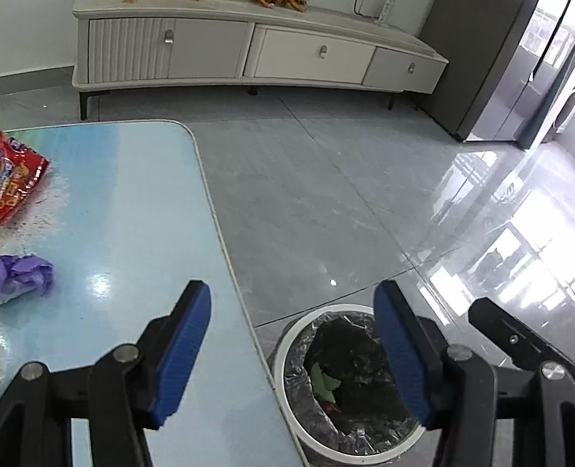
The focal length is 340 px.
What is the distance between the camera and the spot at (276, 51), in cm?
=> around 117.9 centimeters
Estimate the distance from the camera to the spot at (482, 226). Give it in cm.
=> around 126.6 centimeters
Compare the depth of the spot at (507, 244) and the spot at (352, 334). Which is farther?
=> the spot at (507, 244)
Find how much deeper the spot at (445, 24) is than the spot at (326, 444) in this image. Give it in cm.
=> around 118.8 centimeters
